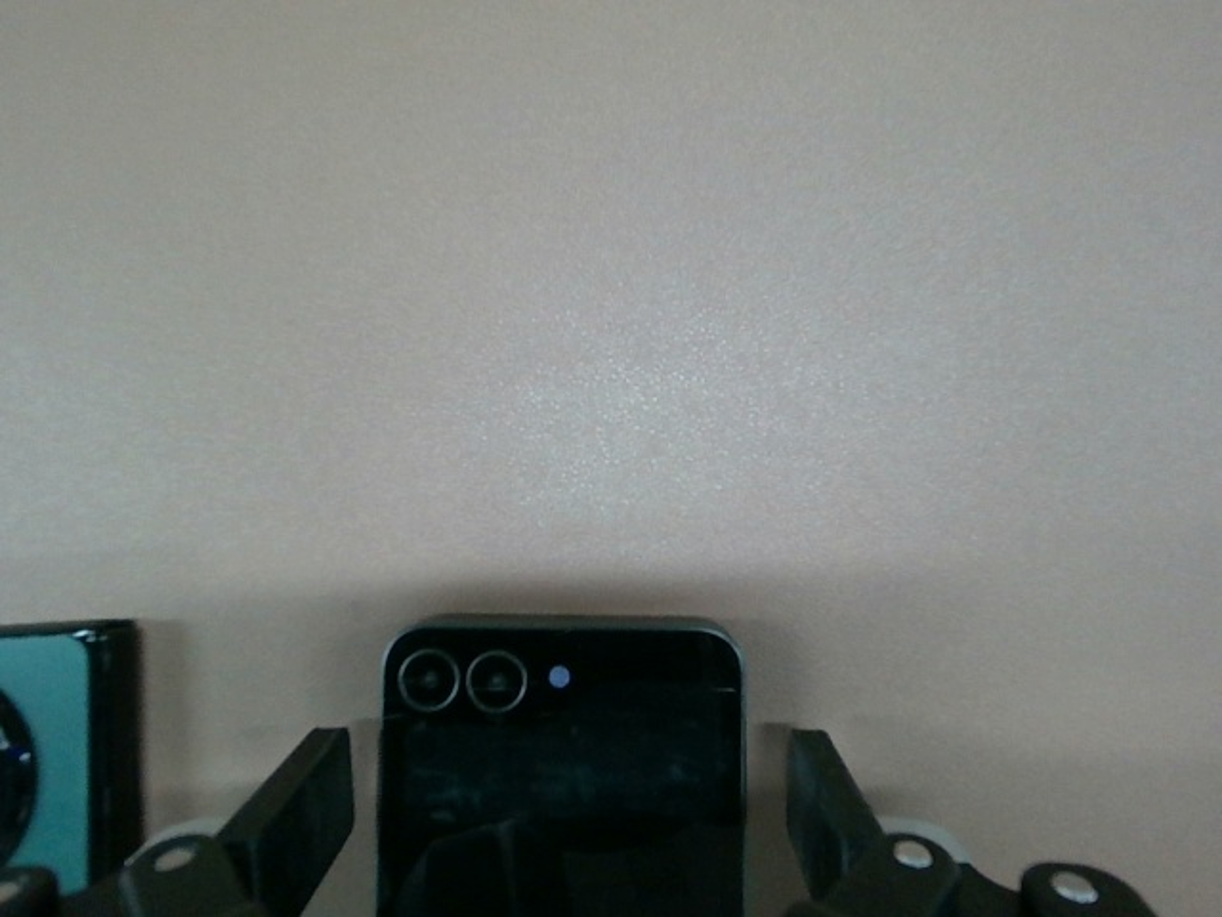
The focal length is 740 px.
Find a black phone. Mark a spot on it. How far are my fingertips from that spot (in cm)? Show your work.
Where the fingertips would meet: at (570, 746), depth ≈ 16.4 cm
Black phone: at (562, 763), depth ≈ 14.2 cm
Ahead = object depth − fingertip depth = 14.2 − 16.4 = -2.2 cm
Right of the fingertips ≈ 0.0 cm
Down from the fingertips ≈ -0.5 cm
Distance = √(ahead² + right² + down²) = √((-2.2)² + 0.0² + (-0.5)²) = 2.3 cm
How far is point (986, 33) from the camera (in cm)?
16.5
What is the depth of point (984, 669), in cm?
15.7
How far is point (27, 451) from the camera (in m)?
0.16
